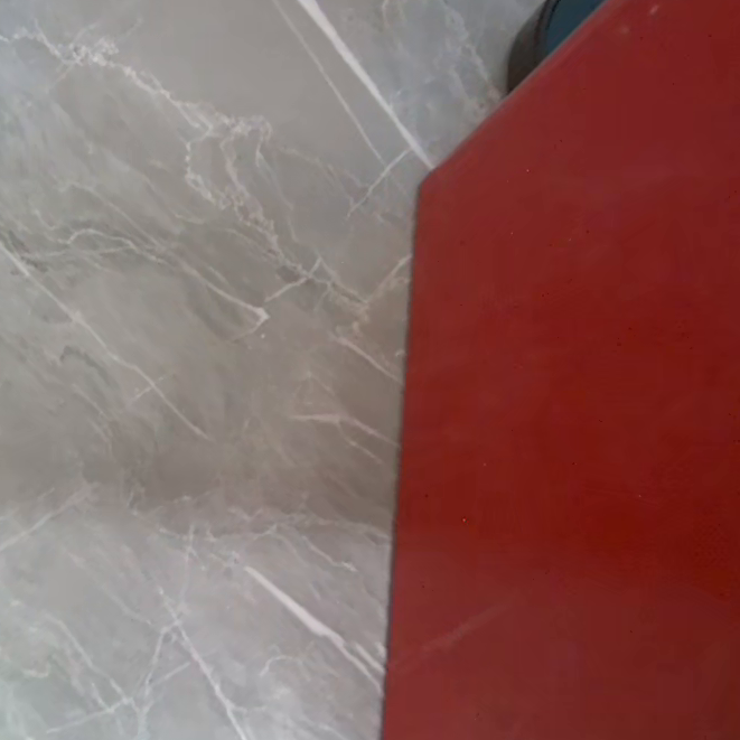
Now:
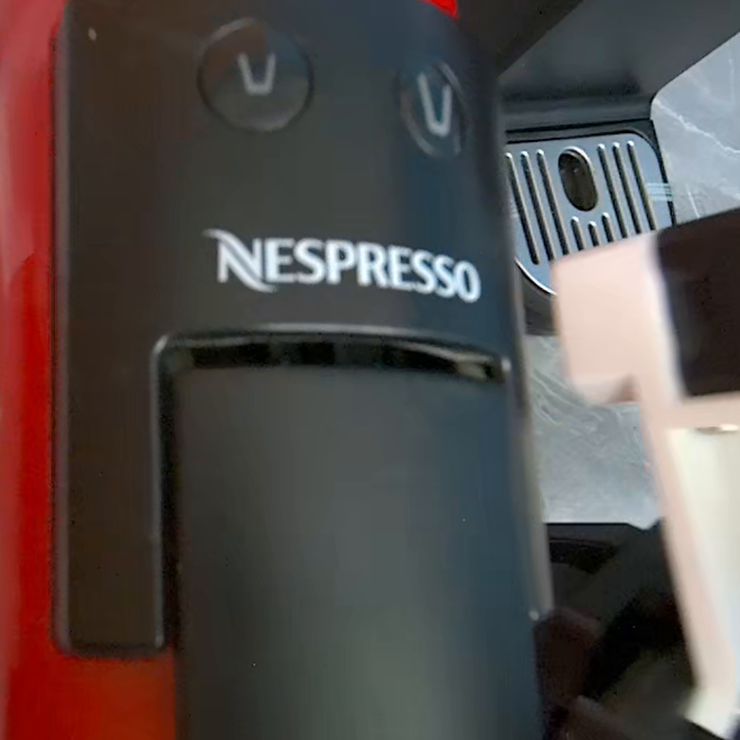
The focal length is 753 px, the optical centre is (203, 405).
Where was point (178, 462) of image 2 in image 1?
moved
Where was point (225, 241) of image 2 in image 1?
moved
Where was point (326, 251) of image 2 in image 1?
moved
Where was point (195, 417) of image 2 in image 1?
moved
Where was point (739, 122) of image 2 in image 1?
out of view
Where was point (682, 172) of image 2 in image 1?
out of view
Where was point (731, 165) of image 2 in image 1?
out of view
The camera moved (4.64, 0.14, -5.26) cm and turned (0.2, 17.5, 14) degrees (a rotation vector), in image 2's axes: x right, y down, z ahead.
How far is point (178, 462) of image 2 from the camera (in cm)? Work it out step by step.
Match in image 1: it moved, so can't triangulate
Depth by eye: about 7.8 cm
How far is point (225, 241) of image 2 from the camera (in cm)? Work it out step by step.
Match in image 1: it moved, so can't triangulate
Depth by eye: about 8.1 cm
